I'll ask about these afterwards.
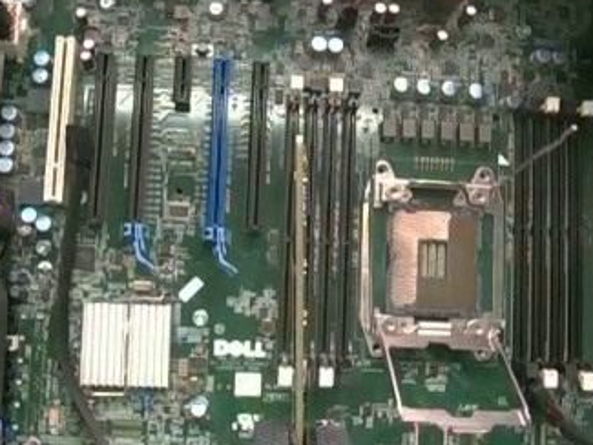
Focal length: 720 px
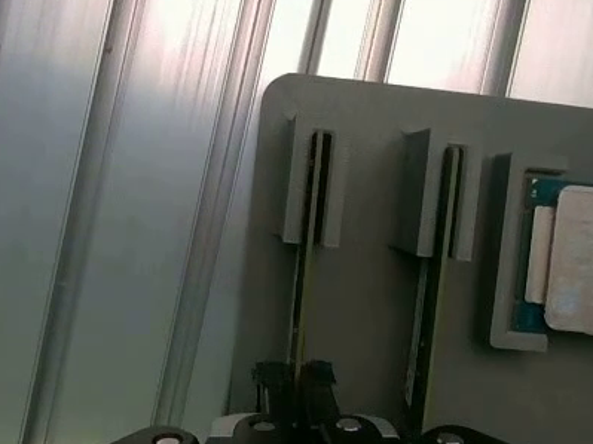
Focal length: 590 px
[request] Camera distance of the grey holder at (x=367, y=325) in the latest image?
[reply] The range from the camera to the grey holder at (x=367, y=325) in the latest image is 0.18 m.
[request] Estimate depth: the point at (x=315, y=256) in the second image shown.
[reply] Measured from the camera, the point at (x=315, y=256) in the second image shown is 0.18 m away.
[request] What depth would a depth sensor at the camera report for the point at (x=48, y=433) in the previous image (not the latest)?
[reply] Relative to the camera, the point at (x=48, y=433) in the previous image (not the latest) sits at a depth of 0.36 m.
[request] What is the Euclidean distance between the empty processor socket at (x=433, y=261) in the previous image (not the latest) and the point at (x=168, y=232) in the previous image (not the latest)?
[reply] The segment joining the empty processor socket at (x=433, y=261) in the previous image (not the latest) and the point at (x=168, y=232) in the previous image (not the latest) has a length of 0.14 m.
